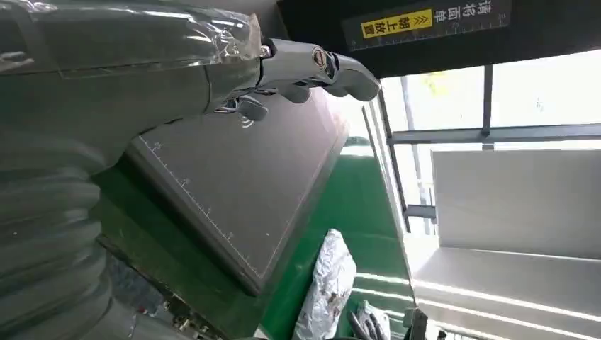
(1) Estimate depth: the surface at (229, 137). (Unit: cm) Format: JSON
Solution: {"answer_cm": 36.2}
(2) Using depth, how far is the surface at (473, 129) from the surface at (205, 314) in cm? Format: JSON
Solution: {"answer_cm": 291.1}
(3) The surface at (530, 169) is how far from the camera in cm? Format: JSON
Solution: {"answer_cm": 241.8}
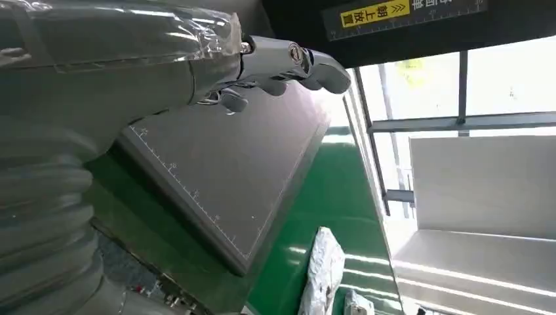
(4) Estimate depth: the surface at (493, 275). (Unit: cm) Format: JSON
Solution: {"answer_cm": 278.3}
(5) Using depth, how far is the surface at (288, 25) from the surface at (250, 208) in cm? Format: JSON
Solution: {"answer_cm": 28.6}
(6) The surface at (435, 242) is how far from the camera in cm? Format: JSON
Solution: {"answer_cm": 321.2}
